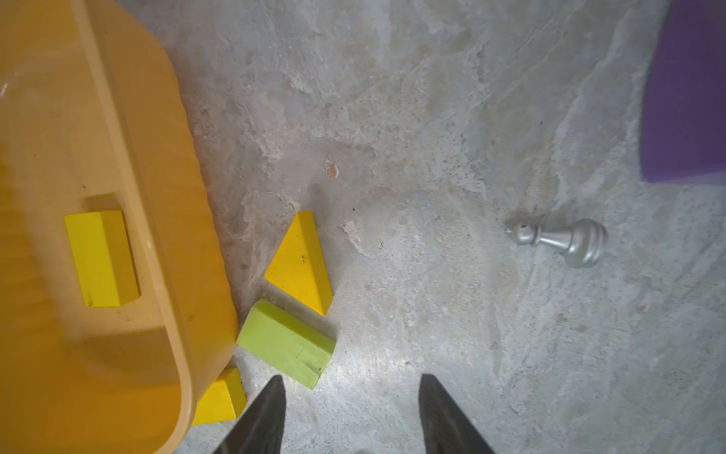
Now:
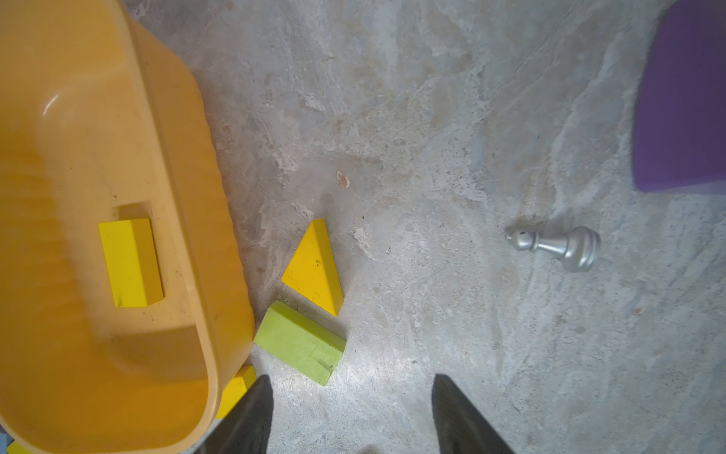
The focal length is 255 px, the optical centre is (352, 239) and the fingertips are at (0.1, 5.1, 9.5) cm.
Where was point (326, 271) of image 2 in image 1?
[312, 267]
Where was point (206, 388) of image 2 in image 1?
[179, 393]
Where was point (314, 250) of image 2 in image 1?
[299, 244]
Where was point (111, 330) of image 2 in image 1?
[83, 331]
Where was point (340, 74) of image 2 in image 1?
[328, 52]
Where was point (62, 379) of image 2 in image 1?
[28, 384]
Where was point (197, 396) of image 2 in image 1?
[174, 402]
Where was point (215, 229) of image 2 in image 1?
[191, 222]
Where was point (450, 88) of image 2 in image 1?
[447, 69]
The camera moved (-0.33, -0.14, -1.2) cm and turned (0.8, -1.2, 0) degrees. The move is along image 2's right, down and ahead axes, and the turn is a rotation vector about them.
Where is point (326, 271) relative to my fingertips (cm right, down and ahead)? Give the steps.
Same point in image 1: (312, 267)
Lens distortion: small
With the camera's turn undone = (312, 267) rotated by (-0.8, 1.2, 0) degrees = (317, 271)
Parallax in x = 317 − 326 = -9 px, too small to triangulate
Estimated depth ≈ 15.7 cm
Right of the camera ≈ -1.6 cm
Down from the camera ≈ 1.8 cm
Offset = (right, down, depth) − fingertips = (-1.6, 1.8, 15.7) − (0.1, 5.1, 9.5) = (-1.7, -3.3, 6.2) cm
Would closing now pinch that exact spot? no
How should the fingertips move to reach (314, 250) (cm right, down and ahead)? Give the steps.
Same point in image 1: (299, 244)
Lens distortion: small
With the camera's turn undone = (299, 244) rotated by (-0.8, 1.2, 0) degrees = (305, 248)
Parallax in x = 305 − 314 = -9 px, too small to triangulate
Estimated depth ≈ 15.5 cm
Right of the camera = (x − centre x) × depth ÷ focal length = (314 − 352) × 15.5 ÷ 255 = -2.3 cm
Down from the camera = (y − centre y) × depth ÷ focal length = (250 − 239) × 15.5 ÷ 255 = 0.7 cm
Offset = (right, down, depth) − fingertips = (-2.3, 0.7, 15.5) − (0.1, 5.1, 9.5) = (-2.4, -4.4, 6.0) cm
Would closing now pinch that exact spot? no
